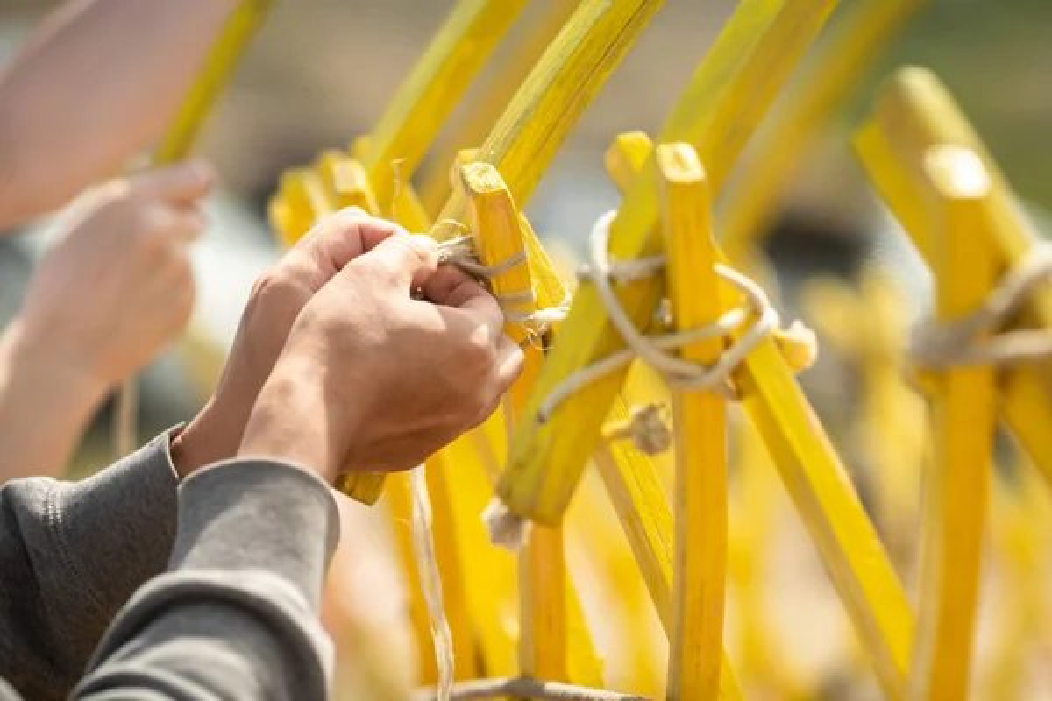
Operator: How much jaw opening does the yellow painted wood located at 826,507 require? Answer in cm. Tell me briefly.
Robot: Around 2.5 cm, I'd say.
